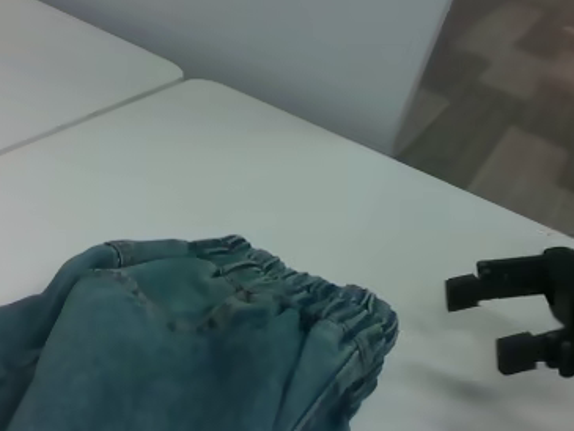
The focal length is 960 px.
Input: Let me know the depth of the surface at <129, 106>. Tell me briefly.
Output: In camera coordinates, the surface at <129, 106> has a depth of 79.0 cm.
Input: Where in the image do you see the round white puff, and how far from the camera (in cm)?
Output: I can't answer that: there isn't a round white puff in the photo.
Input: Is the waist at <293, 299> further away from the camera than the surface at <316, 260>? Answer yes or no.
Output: No.
